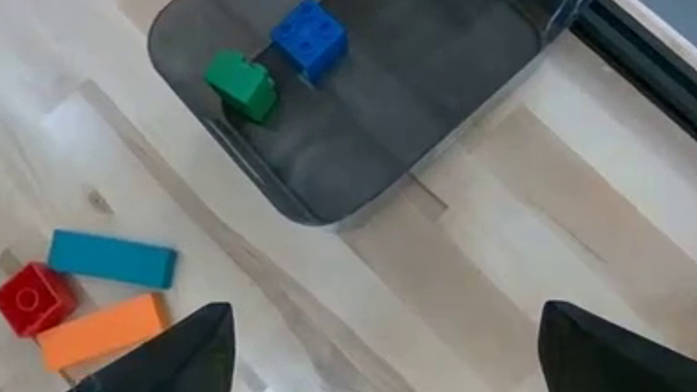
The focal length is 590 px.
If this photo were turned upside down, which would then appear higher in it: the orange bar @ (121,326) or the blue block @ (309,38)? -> the orange bar
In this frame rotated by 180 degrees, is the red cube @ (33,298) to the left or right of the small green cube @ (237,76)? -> right
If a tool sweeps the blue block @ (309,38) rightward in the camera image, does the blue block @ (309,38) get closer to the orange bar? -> no
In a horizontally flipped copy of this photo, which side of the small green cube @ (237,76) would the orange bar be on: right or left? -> right
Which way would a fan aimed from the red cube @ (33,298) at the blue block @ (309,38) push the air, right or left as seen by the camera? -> right
